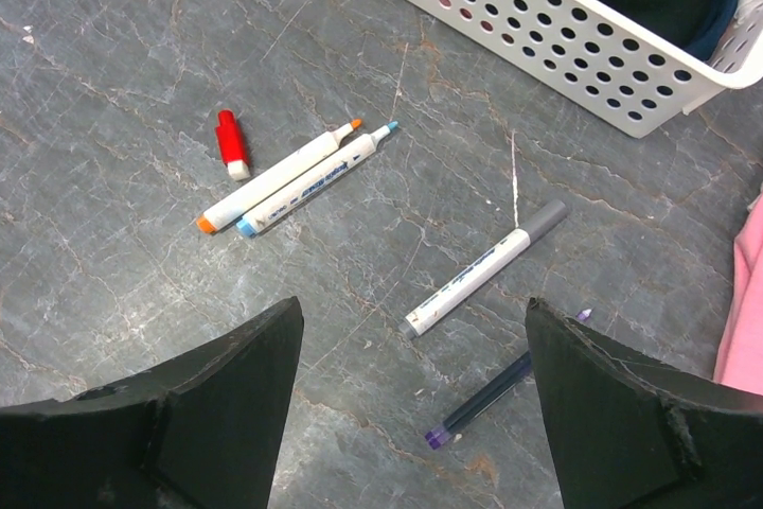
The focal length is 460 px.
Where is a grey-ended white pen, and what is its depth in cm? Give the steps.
Pixel: (547, 217)
Edges: (402, 334), (563, 203)
Size in pixels = √((563 − 402)² + (334 − 203)²) = 208 px
Physical size ≈ 12.2 cm
Distance = focal length × physical size ÷ size in pixels = 460 × 12.2 ÷ 208 = 27.0 cm
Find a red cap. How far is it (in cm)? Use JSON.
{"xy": [228, 135], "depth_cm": 26.3}
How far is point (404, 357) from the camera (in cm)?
26.1
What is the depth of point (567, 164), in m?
0.287
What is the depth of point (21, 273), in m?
0.255
